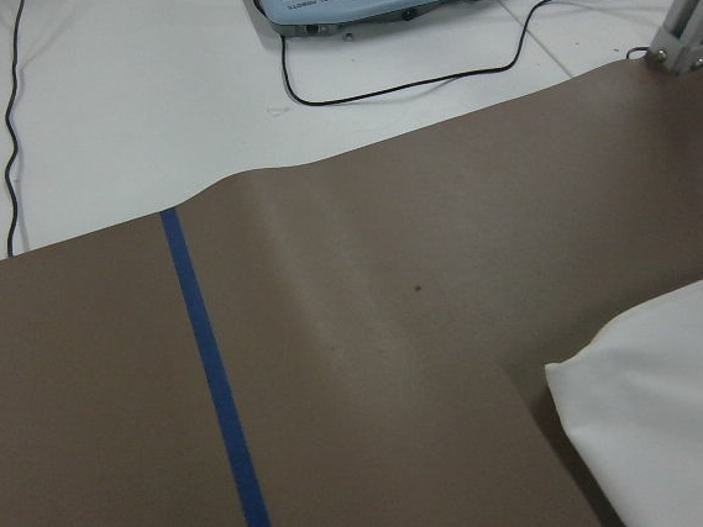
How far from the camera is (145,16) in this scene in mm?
656

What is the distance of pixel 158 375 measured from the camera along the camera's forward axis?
0.994 ft

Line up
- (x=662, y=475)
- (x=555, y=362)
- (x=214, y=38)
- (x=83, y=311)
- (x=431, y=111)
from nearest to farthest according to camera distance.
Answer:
(x=662, y=475) < (x=555, y=362) < (x=83, y=311) < (x=431, y=111) < (x=214, y=38)

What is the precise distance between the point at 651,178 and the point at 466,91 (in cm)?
25.0

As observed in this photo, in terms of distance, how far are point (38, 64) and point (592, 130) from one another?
1.836ft

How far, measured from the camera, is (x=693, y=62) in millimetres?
414

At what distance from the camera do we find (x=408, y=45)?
24.29 inches

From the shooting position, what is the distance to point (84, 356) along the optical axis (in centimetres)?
31.0

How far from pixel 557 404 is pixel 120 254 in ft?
0.855

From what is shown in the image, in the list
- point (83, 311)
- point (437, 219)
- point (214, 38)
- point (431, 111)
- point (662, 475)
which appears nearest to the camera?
point (662, 475)

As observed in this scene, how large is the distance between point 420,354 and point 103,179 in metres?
0.361

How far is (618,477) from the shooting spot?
268 millimetres

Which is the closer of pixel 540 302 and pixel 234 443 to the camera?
pixel 234 443

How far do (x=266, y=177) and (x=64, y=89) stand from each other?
34.5cm

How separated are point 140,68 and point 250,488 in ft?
1.611

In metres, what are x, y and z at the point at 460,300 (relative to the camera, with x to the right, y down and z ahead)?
(0.061, 0.021, 0.324)

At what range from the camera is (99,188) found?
515 mm

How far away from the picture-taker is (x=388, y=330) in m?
0.315

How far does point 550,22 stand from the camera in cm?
63.3

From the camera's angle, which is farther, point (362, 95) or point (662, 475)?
point (362, 95)

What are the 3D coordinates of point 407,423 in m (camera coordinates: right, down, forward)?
(0.028, 0.080, 0.285)

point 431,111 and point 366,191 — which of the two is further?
point 431,111

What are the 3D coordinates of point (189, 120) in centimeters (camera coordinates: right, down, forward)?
(-15.8, -14.0, 56.2)
